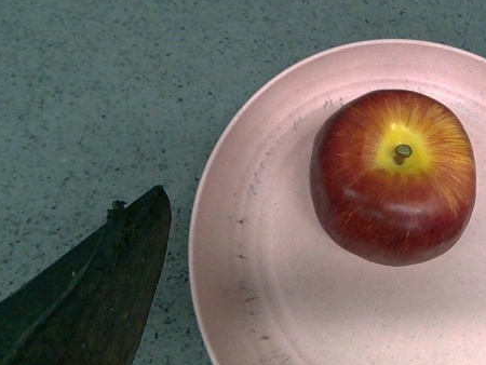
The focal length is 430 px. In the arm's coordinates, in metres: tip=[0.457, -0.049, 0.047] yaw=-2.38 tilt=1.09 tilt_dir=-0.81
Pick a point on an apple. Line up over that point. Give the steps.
Apple: pixel (393, 165)
Going straight down, the gripper lands at: (316, 303)
Offset right in the picture ≈ 0.027 m
Offset up in the picture ≈ 0.040 m
Picture right, in the arm's axes = (cos(yaw), sin(yaw)) = (cos(-2.38), sin(-2.38)) = (-0.724, -0.690)
Picture up, in the arm's axes = (-sin(yaw), cos(yaw)) = (0.690, -0.724)
Move = offset right × picture right + offset up × picture up = 0.027 × (-0.724, -0.690) + 0.040 × (0.690, -0.724) = (0.008, -0.048) m
Goal = tip + move = (0.457, -0.049) + (0.008, -0.048) = (0.465, -0.097) m
Length of the move = √(0.008² + (-0.048)²) = 0.049 m
Lined up already (within 0.02 m)? 0.049 ≥ 0.02, so no
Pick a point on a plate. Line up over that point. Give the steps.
Plate: pixel (289, 305)
Going straight down, the gripper lands at: (316, 303)
Offset right in the picture ≈ -0.013 m
Offset up in the picture ≈ -0.001 m
Picture right, in the arm's axes = (cos(yaw), sin(yaw)) = (cos(-2.38), sin(-2.38)) = (-0.724, -0.690)
Picture up, in the arm's axes = (-sin(yaw), cos(yaw)) = (0.690, -0.724)
Move = offset right × picture right + offset up × picture up = -0.013 × (-0.724, -0.690) + (-0.001) × (0.690, -0.724) = (0.009, 0.010) m
Goal = tip + move = (0.457, -0.049) + (0.009, 0.010) = (0.466, -0.039) m
Length of the move = √(0.009² + 0.010²) = 0.013 m
Lined up already (within 0.02 m)? 0.013 < 0.02, so yes
